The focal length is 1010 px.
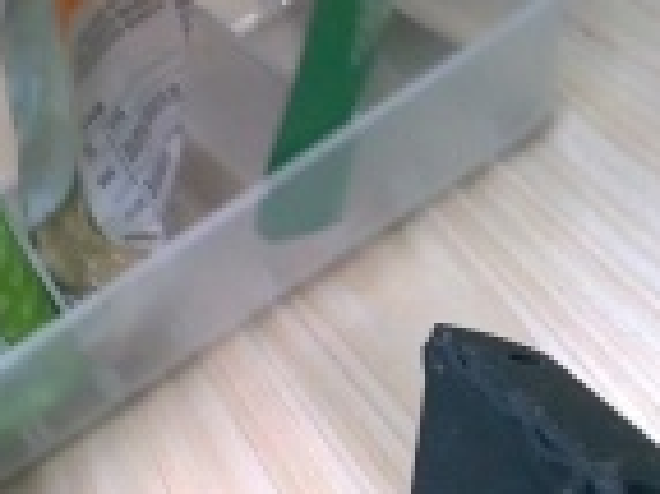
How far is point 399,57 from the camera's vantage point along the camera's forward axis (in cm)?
34.5

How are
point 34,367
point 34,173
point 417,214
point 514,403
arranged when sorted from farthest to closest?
point 417,214, point 34,173, point 34,367, point 514,403

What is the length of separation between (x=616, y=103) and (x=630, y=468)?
0.834 ft

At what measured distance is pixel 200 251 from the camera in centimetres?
25.7

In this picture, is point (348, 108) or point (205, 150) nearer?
point (348, 108)

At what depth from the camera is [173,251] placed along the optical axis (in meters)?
0.251

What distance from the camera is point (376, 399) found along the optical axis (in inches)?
10.64

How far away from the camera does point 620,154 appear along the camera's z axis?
1.008ft

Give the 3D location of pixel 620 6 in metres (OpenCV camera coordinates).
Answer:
(0.087, -0.074, 0.349)

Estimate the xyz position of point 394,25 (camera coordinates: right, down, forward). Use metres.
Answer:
(0.019, -0.074, 0.357)

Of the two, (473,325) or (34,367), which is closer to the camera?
(34,367)

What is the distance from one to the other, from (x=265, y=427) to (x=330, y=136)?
7.9cm

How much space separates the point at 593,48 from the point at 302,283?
11.9 centimetres

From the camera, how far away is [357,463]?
25.8 cm

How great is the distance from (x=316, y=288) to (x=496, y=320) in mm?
52

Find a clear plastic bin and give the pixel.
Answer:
[440,48]

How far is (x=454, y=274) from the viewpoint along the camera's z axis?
292mm

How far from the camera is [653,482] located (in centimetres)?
7.8
